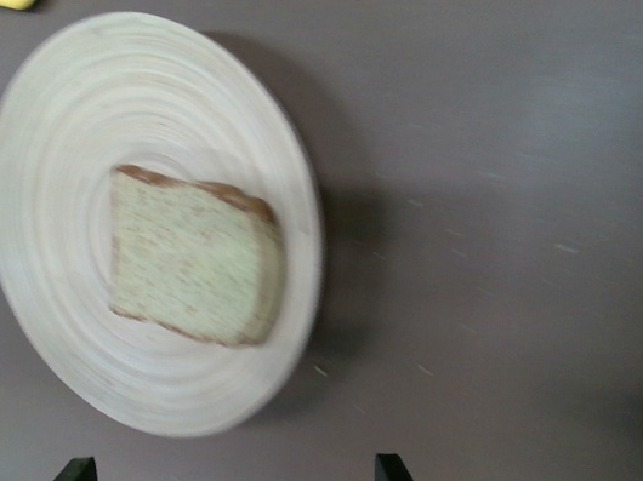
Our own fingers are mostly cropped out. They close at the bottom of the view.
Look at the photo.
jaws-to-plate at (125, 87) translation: Left by 8.9 centimetres, then up by 18.5 centimetres, then forward by 19.3 centimetres.
